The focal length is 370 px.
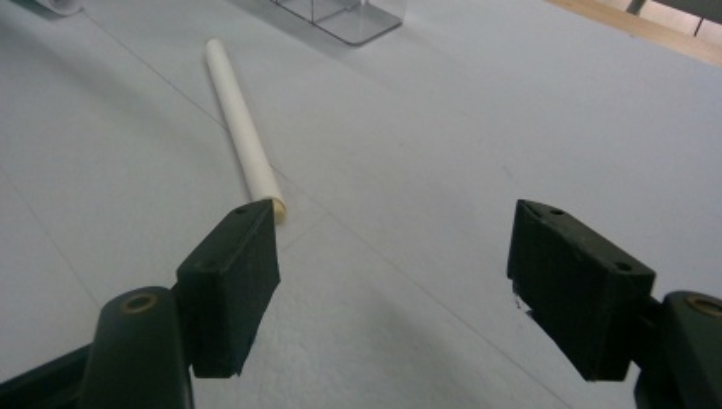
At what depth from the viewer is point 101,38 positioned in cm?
24.6

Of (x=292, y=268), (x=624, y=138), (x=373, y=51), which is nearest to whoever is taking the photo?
(x=292, y=268)

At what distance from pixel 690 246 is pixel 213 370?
0.700 ft

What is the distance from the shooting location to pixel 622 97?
246mm

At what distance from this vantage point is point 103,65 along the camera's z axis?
22.8cm

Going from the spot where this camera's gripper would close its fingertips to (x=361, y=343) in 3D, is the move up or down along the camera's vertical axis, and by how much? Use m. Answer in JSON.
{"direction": "down", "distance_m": 0.045}

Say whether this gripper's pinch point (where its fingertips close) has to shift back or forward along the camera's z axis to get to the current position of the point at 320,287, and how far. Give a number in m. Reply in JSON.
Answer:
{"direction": "forward", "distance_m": 0.037}

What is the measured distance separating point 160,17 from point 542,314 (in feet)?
1.00

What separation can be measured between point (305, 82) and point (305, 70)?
13 millimetres

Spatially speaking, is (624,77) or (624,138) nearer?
(624,138)

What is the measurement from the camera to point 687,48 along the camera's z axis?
33.0cm

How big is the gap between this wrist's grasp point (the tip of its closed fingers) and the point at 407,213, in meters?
0.06

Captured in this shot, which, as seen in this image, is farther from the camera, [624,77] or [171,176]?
[624,77]

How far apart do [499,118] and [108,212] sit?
0.21 meters

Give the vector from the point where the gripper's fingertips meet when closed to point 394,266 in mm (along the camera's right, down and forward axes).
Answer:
(6, 20, 45)

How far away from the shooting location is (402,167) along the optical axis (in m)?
0.19

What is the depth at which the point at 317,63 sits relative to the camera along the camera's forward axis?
0.804ft

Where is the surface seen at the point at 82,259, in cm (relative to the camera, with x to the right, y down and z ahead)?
(-11.3, 2.3, 15.0)

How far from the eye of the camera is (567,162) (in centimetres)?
20.4

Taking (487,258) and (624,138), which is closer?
(487,258)

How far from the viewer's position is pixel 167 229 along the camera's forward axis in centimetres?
16.1

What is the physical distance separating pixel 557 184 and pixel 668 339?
145mm

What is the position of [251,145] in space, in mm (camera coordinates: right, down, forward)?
(-53, -28, 180)

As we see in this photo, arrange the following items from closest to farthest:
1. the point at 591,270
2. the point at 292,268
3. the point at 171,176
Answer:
the point at 591,270 < the point at 292,268 < the point at 171,176

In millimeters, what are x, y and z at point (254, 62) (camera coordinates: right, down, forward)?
(-69, -93, 241)

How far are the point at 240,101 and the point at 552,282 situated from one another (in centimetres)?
17.8

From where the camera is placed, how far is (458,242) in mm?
167
